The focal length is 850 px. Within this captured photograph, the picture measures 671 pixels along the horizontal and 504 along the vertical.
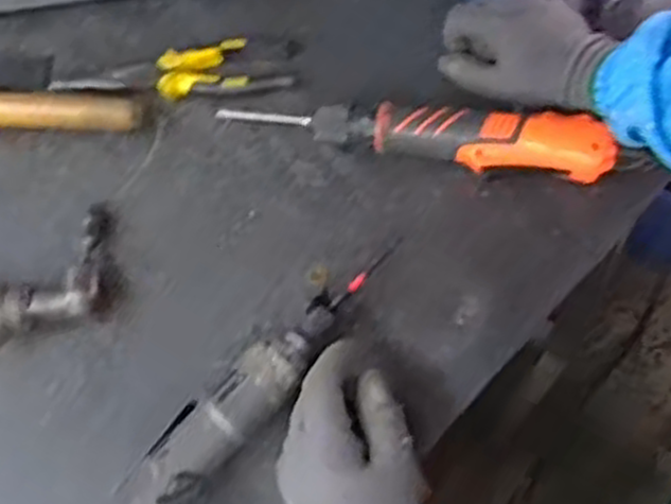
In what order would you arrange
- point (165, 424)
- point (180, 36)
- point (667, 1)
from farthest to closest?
point (667, 1), point (180, 36), point (165, 424)

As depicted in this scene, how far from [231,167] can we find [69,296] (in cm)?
16.1

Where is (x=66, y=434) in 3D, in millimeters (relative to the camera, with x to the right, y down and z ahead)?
(-184, 124, 596)

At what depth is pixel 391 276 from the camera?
1.993 feet

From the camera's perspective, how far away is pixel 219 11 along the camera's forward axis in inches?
29.16

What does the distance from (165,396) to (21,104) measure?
0.893 ft

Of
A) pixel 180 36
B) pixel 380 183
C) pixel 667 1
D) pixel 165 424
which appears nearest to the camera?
pixel 165 424

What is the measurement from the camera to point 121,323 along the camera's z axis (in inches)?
24.64

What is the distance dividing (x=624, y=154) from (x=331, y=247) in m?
0.230

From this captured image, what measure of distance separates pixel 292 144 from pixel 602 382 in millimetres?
864

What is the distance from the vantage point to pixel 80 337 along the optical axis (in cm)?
62.6

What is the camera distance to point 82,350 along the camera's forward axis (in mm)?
622

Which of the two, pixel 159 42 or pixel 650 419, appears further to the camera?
pixel 650 419

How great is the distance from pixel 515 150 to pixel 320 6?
0.724 feet

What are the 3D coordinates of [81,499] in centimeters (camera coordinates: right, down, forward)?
(-16.6, 16.1, 57.3)

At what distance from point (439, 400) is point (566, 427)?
26.86 inches

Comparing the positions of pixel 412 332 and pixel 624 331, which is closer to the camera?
pixel 412 332

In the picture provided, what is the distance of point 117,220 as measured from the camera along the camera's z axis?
658mm

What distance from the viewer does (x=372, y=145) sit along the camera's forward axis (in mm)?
649

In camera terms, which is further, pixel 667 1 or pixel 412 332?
pixel 667 1

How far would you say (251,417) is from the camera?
0.555 m

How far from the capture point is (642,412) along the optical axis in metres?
1.331

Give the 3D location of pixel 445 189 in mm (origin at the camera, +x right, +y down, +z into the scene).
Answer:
(84, -48, 644)
